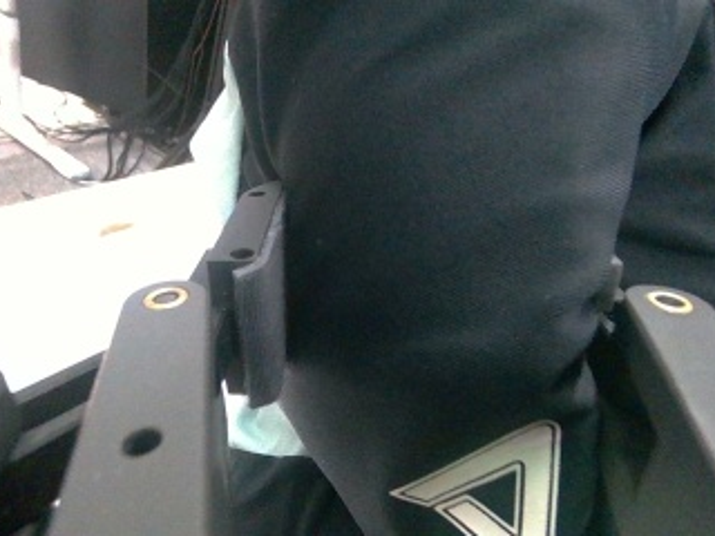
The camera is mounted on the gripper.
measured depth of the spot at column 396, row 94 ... 7.7 centimeters
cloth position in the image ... column 463, row 224
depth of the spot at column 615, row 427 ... 7.6 centimeters
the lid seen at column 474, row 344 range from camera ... Not in the image
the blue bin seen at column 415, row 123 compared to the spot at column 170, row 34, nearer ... Not found
